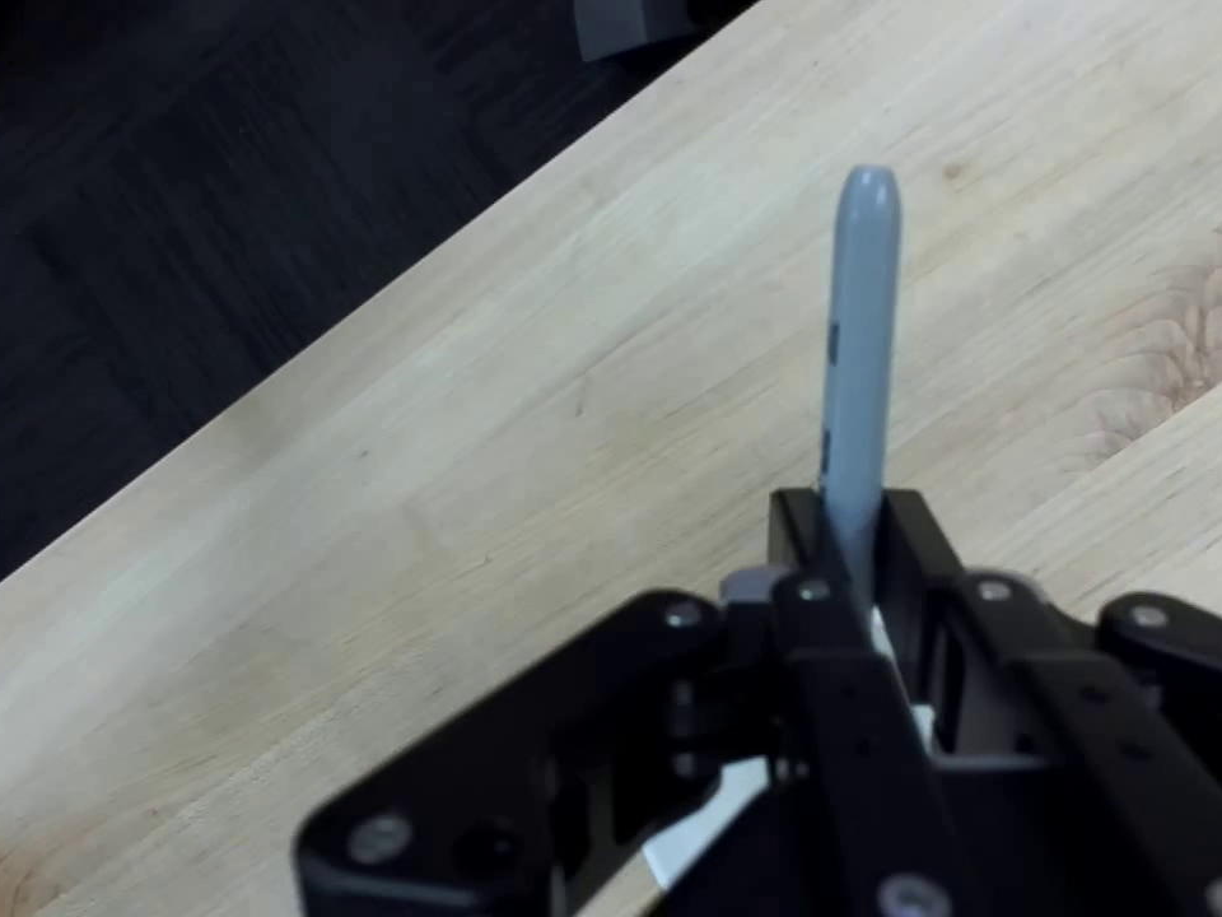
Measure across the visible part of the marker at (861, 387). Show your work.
Physical span: about 1.1 cm
Opposite edges: (825, 385), (890, 389)
Span in pixels = sqrt((890 - 825)^2 + (389 - 385)^2) = 65 px
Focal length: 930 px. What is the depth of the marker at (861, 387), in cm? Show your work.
Depth = focal length * physical span / span in pixels = 930 * 1.1 / 65 = 15.7 cm
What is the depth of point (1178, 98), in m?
0.303
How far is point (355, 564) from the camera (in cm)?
33.7
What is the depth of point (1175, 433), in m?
0.306
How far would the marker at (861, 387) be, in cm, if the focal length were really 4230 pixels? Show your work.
Depth = focal length * physical span / span in pixels = 4230 * 1.1 / 65 = 71.6 cm
